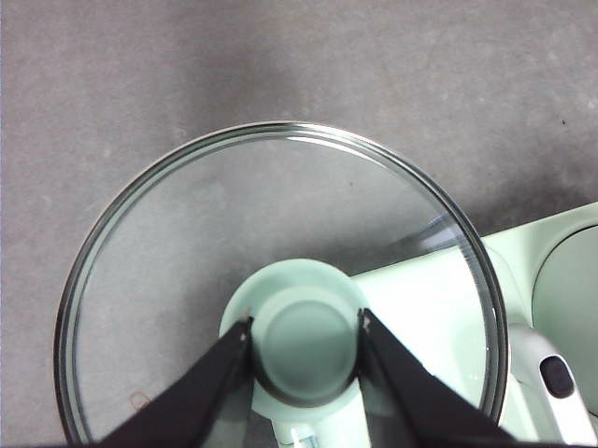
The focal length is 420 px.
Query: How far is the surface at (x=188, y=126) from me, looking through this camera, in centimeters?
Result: Approximately 39.4 centimetres.
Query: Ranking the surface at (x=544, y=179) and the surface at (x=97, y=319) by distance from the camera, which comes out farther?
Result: The surface at (x=544, y=179).
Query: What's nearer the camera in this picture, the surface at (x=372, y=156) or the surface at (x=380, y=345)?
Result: The surface at (x=380, y=345).
